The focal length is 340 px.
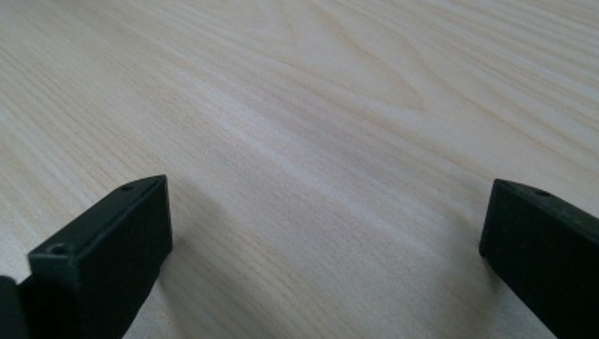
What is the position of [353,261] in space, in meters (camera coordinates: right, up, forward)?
(0.015, -0.026, 0.097)

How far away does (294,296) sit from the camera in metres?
0.092

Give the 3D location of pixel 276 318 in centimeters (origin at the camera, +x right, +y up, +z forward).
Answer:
(-0.6, -4.0, 9.0)

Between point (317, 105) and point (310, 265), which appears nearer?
point (310, 265)

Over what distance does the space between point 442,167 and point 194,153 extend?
83 mm

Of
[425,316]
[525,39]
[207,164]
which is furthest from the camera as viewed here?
[525,39]

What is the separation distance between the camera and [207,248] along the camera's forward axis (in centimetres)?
9.8

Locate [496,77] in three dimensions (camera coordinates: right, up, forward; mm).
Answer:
(76, 35, 130)

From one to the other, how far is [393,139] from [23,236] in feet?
0.397

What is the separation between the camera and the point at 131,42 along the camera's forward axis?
5.34 inches

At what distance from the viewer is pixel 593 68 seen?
0.133 meters

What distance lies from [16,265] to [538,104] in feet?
0.592

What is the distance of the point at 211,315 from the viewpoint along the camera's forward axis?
0.295 ft

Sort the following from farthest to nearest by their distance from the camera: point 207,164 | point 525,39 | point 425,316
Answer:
point 525,39, point 207,164, point 425,316

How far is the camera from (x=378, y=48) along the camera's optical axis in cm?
13.6

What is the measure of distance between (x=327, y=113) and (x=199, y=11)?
0.077 m

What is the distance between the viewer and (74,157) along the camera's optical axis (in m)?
0.111

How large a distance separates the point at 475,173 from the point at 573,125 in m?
0.044

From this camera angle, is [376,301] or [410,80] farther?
[410,80]

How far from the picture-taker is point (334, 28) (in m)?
0.141

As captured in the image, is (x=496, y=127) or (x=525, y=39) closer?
(x=496, y=127)

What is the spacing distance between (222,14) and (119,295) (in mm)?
122

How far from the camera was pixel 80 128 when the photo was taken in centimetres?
11.6
